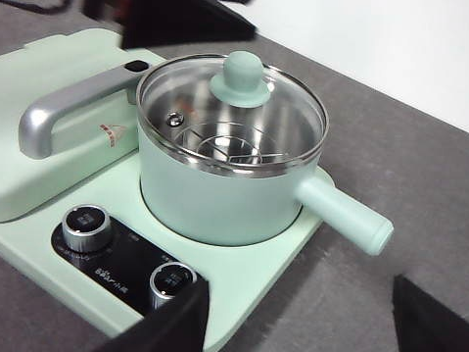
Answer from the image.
In the image, the sideways direction away from the mint-green steamer pot at pixel (x=212, y=181) for the gripper is right.
Along the image's vertical axis, the lid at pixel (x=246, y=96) is displaced from the mint-green steamer pot at pixel (x=212, y=181) in this direction: up.
As seen in the photo, from the lid the gripper is off to the right.
